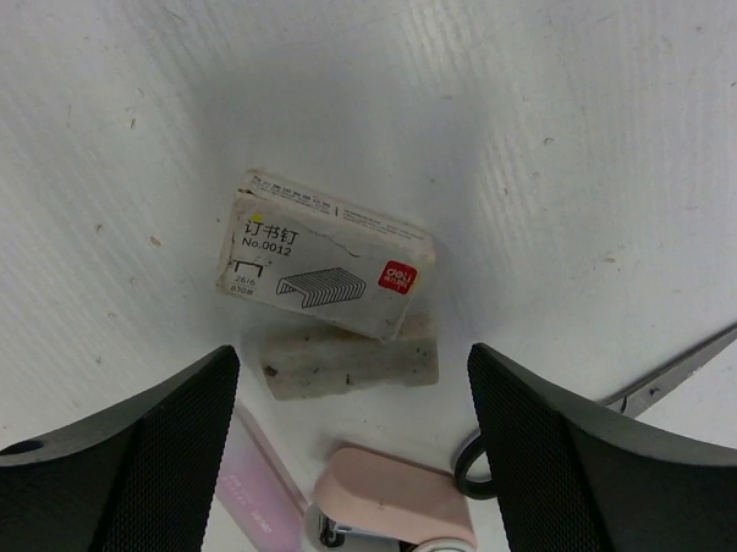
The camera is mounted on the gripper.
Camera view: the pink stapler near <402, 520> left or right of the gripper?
right

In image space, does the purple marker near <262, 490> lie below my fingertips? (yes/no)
yes

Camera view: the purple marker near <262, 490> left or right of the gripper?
left

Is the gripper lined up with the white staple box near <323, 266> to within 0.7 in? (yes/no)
no

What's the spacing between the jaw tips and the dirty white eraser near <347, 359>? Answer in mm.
~6 mm

